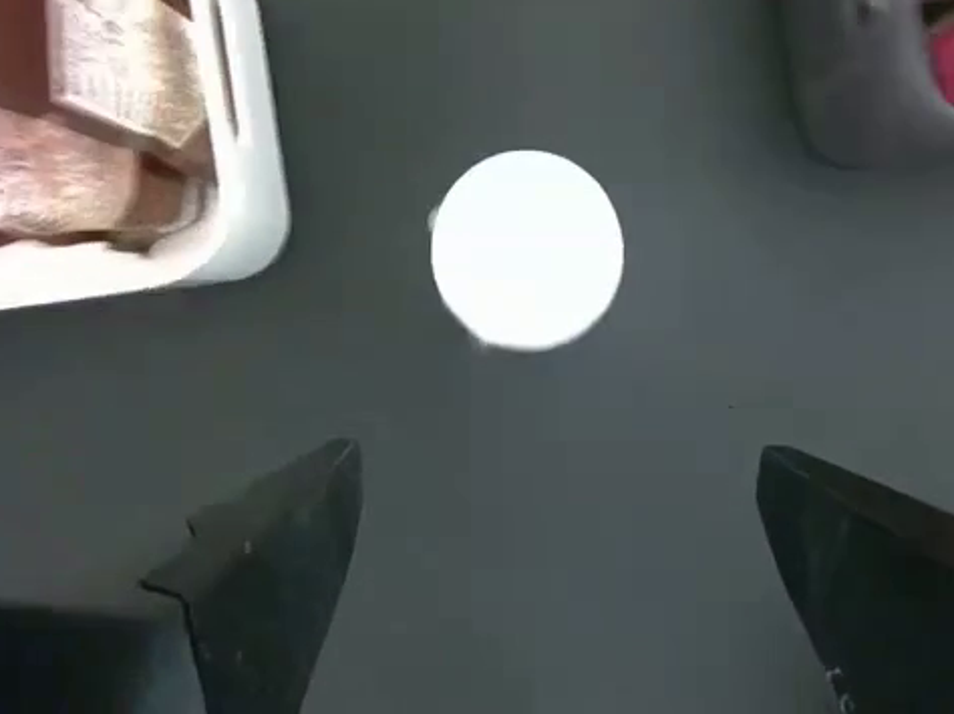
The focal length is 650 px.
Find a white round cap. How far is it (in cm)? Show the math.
Location: (528, 240)
Endpoints: (527, 151), (527, 350)
Size in pixels = 350 - 151 = 199 px
Actual size ~ 4.5 cm
Depth = focal length * actual size / size in pixels = 650 * 4.5 / 199 = 14.7 cm
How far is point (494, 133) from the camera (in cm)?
25.2
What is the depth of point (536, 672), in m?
0.269
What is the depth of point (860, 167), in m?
0.255
